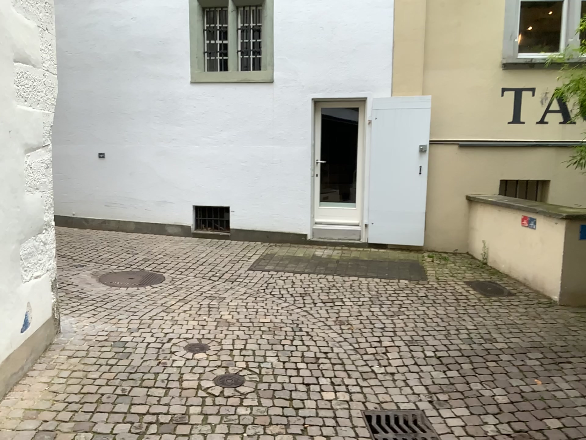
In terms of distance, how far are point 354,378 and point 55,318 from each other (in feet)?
7.85

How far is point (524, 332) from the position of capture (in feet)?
14.0

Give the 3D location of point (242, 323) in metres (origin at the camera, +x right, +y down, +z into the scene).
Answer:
(-0.41, 0.92, 4.38)

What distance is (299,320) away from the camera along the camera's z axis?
177 inches

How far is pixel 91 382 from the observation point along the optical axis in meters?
3.15

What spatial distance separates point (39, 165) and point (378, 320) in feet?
10.2

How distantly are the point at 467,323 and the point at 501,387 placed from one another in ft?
3.97

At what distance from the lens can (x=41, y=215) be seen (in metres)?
3.54

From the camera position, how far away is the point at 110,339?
3852 millimetres

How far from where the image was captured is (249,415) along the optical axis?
2.88m

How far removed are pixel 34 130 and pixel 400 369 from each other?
309 cm

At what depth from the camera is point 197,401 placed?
3.00 meters

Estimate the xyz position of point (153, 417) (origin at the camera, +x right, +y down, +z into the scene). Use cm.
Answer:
(-77, 113, 280)

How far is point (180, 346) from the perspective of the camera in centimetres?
380

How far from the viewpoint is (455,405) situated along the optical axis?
3076mm

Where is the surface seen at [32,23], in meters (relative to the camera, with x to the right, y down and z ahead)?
(-1.75, -1.34, 3.33)
